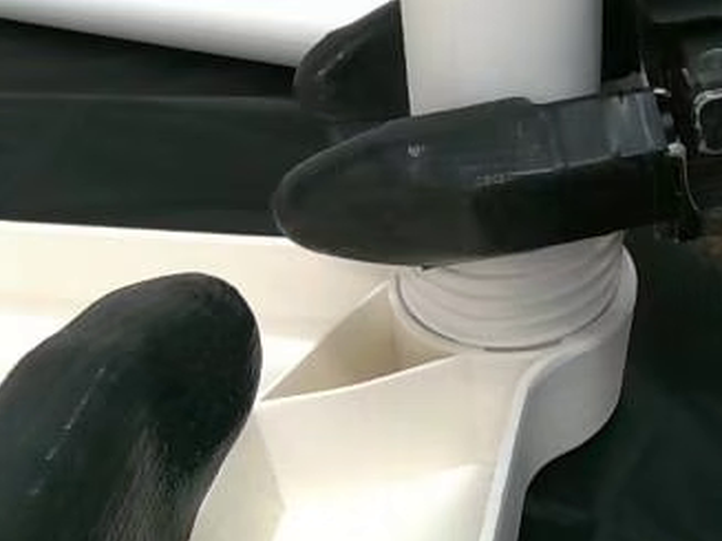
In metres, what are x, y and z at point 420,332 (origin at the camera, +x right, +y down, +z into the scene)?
(0.013, 0.013, 0.183)

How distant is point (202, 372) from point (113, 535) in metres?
0.02

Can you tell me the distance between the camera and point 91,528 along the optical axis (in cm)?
6.4

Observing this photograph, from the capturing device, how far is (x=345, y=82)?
0.641ft

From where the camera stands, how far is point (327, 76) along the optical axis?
0.20 meters

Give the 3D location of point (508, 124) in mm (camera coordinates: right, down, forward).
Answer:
(23, -23, 136)

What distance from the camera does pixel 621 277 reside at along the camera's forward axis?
185mm

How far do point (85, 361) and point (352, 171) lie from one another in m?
0.07

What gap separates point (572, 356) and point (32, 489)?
13.1cm

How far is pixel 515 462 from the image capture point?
0.546 ft

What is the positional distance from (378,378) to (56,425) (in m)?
0.12

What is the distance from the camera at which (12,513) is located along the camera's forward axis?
0.06 meters

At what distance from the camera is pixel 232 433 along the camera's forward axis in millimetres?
95

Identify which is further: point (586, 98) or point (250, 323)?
point (586, 98)

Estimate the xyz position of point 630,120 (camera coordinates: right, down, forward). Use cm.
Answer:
(4.2, -2.3, 13.5)

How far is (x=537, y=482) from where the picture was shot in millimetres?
193

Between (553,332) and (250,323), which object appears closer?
(250,323)

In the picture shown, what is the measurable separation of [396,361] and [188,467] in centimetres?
11.8

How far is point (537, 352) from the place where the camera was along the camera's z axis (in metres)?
0.18
